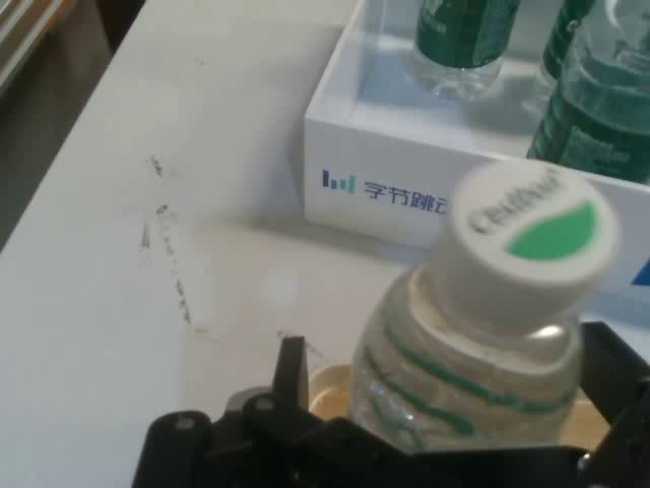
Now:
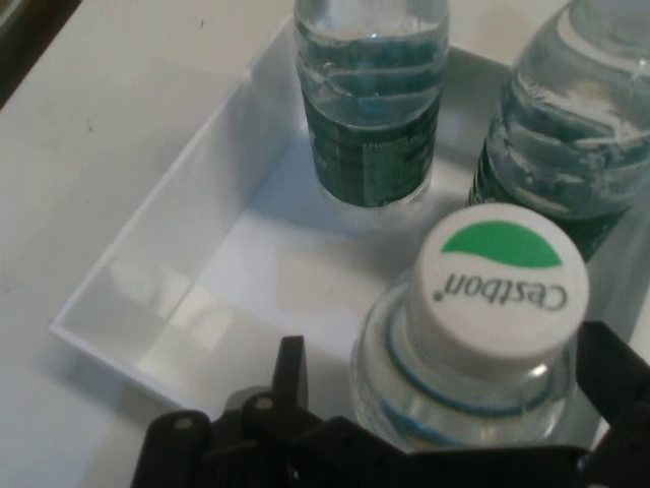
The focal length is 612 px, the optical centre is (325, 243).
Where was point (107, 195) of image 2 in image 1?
[236, 106]
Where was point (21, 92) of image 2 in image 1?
[128, 45]
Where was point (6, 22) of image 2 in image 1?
[39, 37]
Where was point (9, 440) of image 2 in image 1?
[223, 274]
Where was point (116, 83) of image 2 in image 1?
[211, 34]
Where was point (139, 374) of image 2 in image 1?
[390, 134]
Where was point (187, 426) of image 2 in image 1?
on the gripper
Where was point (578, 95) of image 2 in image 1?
out of view
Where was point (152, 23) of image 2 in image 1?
out of view
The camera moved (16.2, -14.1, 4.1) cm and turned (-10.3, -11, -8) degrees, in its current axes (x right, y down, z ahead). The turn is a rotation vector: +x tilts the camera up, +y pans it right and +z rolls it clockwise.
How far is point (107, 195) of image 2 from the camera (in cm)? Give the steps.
Match in image 1: (236, 106)
Lens distortion: small
Corrected for the turn = (236, 106) rotated by (10.3, 11, 8) degrees = (381, -18)
Shift in x = 381 - 107 = 274 px
Pixels from centre = 381 - 325 = 56 px
Depth = (focal length * move right - pixels from centre * move ahead) / shift = (612 * 16.2 - 56 * 4.1) / 274 = (9914.4 - 229.6) / 274 = 9684.8 / 274 = 35.3 cm
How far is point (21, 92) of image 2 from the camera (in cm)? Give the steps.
Match in image 1: (128, 45)
Lens distortion: small
Corrected for the turn = (128, 45) rotated by (10.3, 11, 8) degrees = (279, -94)
Shift in x = 279 - 21 = 258 px
Pixels from centre = 279 - 325 = -46 px
Depth = (focal length * move right - pixels from centre * move ahead) / shift = (612 * 16.2 - (-46) * 4.1) / 258 = (9914.4 - (-188.6)) / 258 = 10103 / 258 = 39.2 cm
